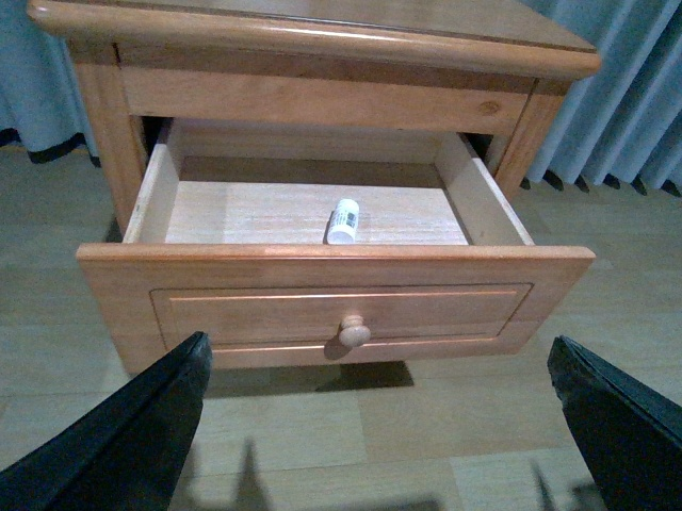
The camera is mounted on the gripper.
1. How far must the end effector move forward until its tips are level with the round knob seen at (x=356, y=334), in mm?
178 millimetres
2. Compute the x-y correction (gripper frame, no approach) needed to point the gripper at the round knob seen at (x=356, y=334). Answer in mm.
4 millimetres to the right, then 143 millimetres down
